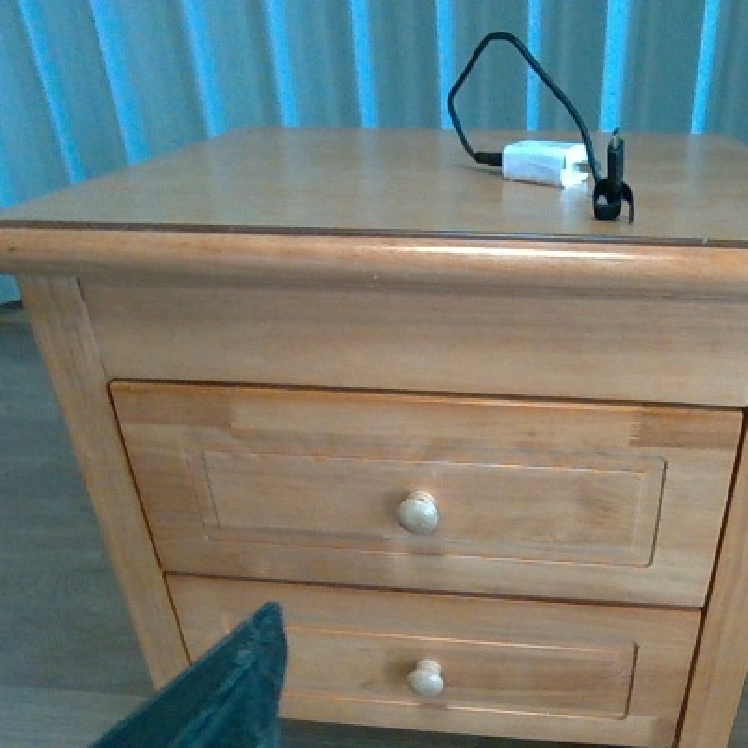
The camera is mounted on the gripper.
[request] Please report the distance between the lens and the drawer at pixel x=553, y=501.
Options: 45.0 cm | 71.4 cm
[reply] 45.0 cm
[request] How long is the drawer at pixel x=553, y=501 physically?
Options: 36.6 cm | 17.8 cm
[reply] 36.6 cm
